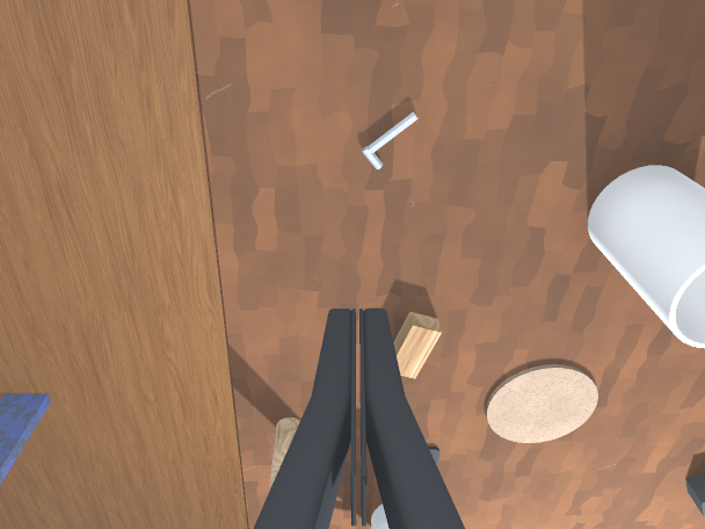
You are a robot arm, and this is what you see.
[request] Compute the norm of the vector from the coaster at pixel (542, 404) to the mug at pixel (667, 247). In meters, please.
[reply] 0.215 meters
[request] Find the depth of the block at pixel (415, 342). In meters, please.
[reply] 0.371 meters
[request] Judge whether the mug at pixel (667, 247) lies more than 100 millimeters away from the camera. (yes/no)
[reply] yes
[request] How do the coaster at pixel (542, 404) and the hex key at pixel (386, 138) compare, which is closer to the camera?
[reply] the hex key
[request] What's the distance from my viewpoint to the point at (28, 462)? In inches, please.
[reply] 74.1 inches
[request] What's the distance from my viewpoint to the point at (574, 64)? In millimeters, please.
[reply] 281 millimeters
